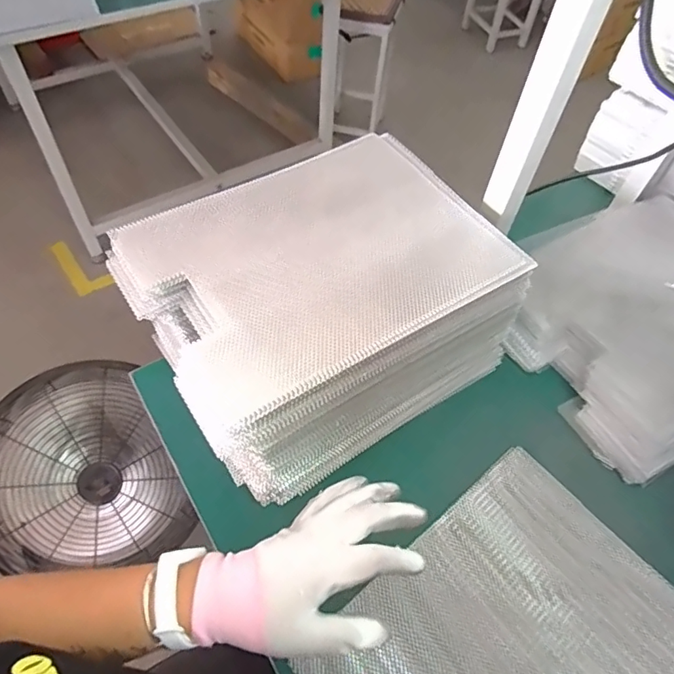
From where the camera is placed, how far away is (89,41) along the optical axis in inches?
79.85

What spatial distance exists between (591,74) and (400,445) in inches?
25.51

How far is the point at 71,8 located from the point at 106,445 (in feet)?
3.118

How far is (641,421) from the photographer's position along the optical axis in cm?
54.1

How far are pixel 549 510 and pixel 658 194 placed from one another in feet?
1.716

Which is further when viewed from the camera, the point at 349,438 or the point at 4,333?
the point at 4,333

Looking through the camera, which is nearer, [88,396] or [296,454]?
[296,454]

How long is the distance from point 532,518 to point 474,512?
63 millimetres

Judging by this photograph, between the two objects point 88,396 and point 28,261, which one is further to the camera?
point 28,261

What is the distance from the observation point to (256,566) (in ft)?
1.220

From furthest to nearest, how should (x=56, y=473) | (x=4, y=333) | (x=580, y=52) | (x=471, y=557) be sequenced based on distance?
1. (x=4, y=333)
2. (x=56, y=473)
3. (x=471, y=557)
4. (x=580, y=52)

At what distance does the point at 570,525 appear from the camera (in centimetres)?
53.1

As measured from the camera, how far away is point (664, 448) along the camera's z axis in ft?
1.778

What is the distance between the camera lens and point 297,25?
2.159m

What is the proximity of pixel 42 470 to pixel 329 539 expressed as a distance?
0.792m

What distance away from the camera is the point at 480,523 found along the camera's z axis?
52.3 centimetres

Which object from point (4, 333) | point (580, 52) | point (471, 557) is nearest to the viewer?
point (580, 52)

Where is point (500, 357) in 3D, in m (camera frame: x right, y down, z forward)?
(0.206, 0.027, 0.650)

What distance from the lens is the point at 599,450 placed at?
574mm

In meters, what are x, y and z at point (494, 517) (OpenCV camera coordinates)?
(0.163, 0.188, 0.530)

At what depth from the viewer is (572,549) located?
51.6 cm

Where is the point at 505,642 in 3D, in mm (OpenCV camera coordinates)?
(155, 281, 468)

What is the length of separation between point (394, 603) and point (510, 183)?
17.14 inches
